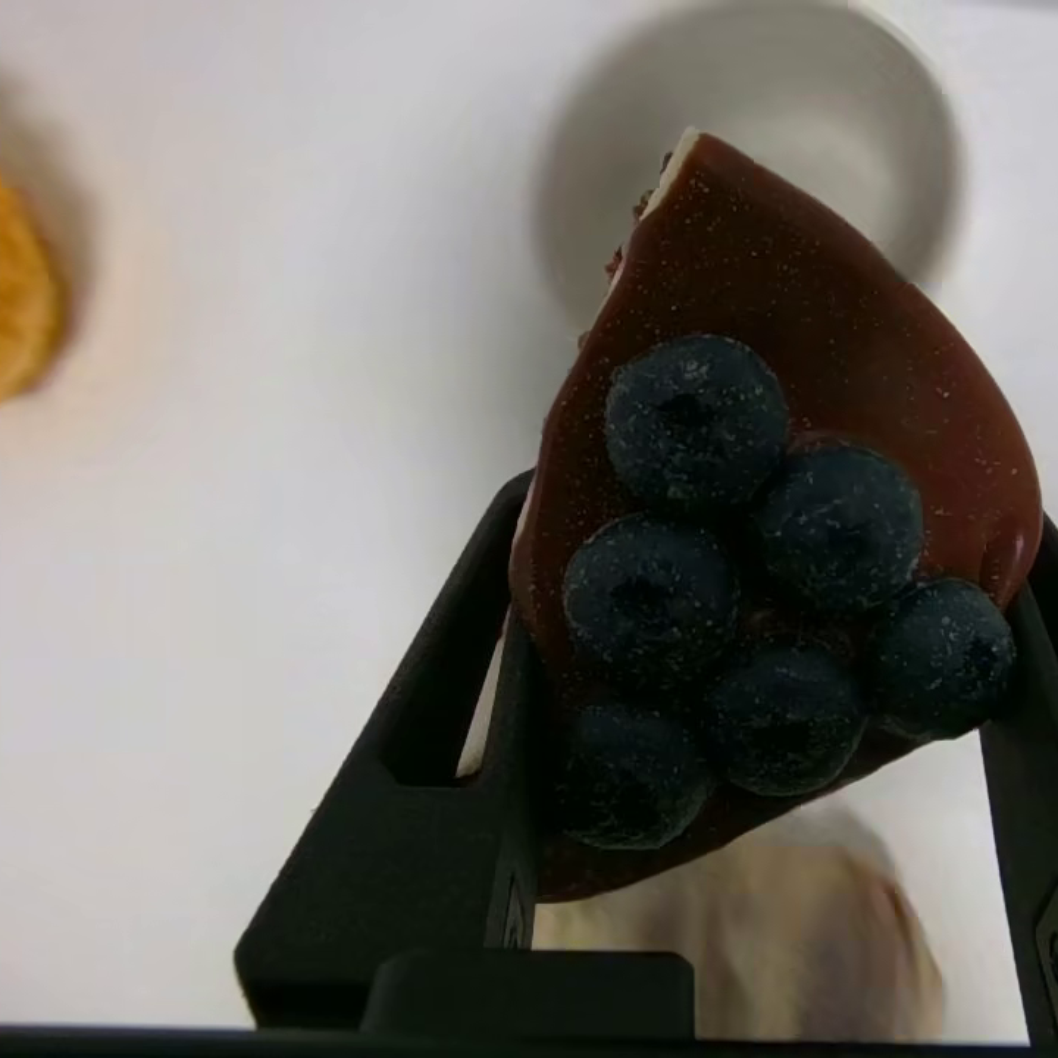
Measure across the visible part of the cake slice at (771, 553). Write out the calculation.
Physical size ≈ 5.4 cm
Endpoints: (532, 494), (998, 610)
Size in the image = √((998 − 532)² + (610 − 494)²) = 480 px
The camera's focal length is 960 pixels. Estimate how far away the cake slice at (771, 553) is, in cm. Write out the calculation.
Depth = focal length × physical size ÷ size in the image = 960 × 5.4 ÷ 480 = 10.8 cm
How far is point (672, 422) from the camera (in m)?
0.100
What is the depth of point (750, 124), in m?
0.317
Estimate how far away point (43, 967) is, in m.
0.319
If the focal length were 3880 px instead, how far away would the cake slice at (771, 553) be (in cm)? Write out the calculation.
Depth = focal length × physical size ÷ size in the image = 3880 × 5.4 ÷ 480 = 43.6 cm
